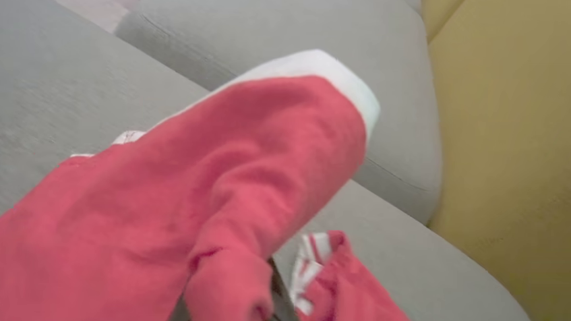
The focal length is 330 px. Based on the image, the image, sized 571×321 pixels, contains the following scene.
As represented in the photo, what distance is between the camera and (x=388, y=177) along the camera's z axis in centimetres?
49.9

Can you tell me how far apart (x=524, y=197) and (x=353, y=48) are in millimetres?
368

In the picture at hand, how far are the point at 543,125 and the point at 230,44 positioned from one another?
43.7 centimetres

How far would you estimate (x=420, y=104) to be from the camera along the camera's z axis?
0.67 metres

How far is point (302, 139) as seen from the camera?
9.3cm

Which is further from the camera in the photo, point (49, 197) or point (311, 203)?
point (49, 197)

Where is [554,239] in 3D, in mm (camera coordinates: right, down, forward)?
(323, 97, 436)

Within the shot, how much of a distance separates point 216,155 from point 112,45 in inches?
10.75

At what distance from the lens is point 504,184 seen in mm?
495

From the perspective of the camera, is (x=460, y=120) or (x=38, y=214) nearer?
(x=38, y=214)

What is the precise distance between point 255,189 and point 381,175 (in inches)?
17.23

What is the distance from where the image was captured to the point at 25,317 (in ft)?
0.31

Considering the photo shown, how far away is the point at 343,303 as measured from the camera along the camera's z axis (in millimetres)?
175

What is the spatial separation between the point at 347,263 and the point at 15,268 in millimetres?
172

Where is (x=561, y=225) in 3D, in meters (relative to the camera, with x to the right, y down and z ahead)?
(0.323, 0.078, 0.429)

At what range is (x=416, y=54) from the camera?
2.922 ft

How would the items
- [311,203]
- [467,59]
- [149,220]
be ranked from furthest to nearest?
[467,59]
[149,220]
[311,203]

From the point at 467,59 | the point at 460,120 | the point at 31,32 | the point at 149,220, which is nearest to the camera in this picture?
the point at 149,220

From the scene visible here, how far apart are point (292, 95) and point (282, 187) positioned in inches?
1.31

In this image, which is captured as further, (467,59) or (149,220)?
(467,59)

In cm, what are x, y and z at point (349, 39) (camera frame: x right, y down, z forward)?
(11.5, -22.1, 69.2)

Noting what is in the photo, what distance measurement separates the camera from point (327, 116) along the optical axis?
99 millimetres

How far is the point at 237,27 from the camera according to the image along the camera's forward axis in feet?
1.71
